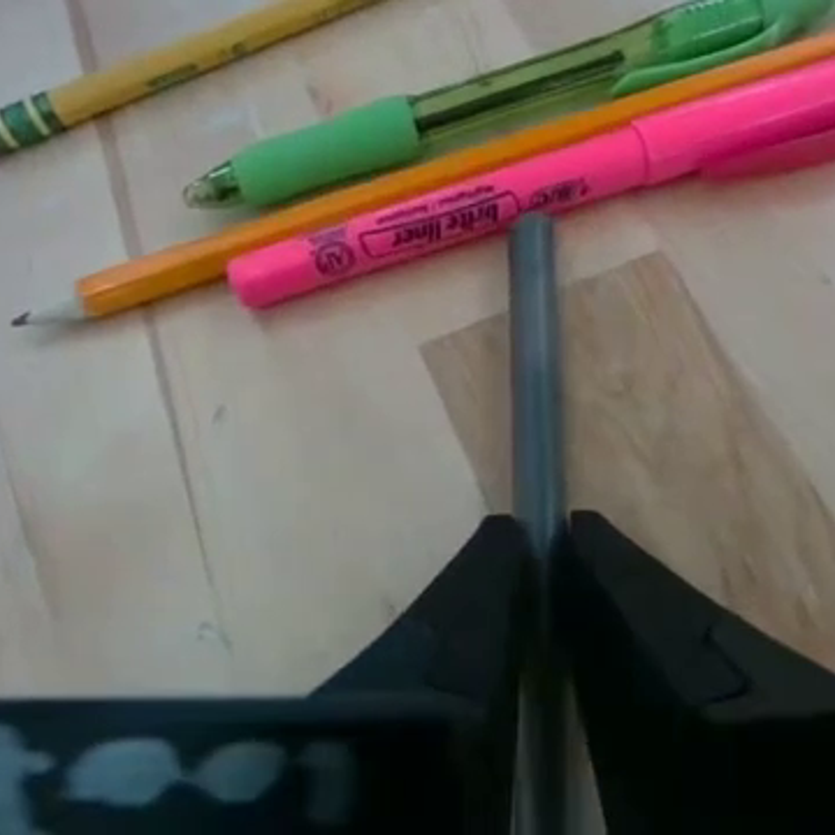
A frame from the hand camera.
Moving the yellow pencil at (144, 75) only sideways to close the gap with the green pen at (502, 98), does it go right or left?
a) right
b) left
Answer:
a) right
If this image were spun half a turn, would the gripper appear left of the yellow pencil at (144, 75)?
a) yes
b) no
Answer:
a) yes
